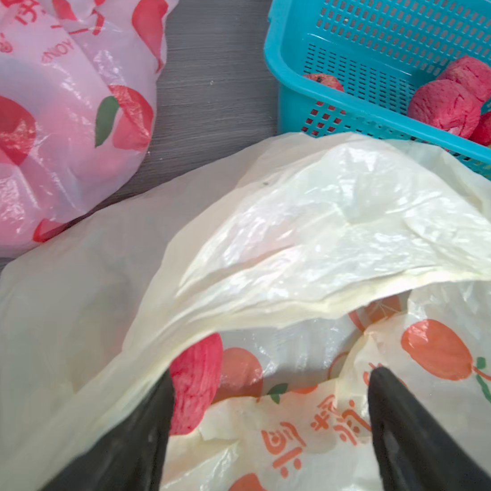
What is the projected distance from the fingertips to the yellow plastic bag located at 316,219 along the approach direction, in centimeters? 4.2
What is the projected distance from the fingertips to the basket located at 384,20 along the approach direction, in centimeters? 39.6
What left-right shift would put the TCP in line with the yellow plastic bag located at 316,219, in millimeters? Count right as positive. +20
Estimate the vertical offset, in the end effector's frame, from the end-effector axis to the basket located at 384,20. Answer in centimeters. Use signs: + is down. -12.7
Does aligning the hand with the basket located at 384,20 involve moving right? Yes.
